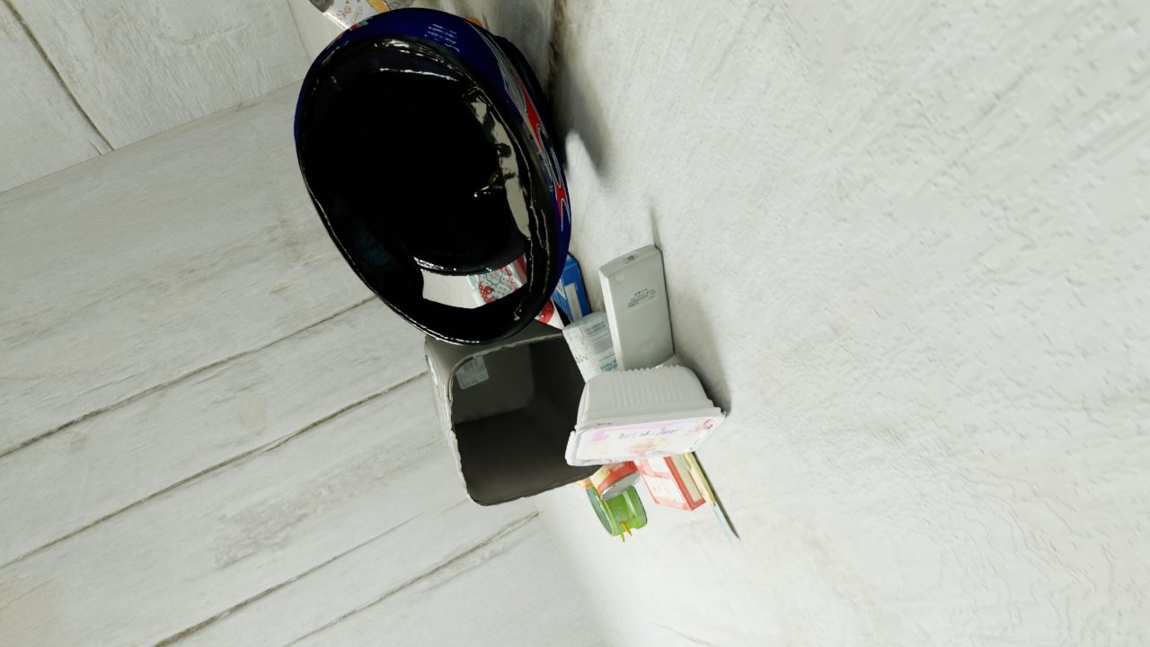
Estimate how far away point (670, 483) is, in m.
0.967
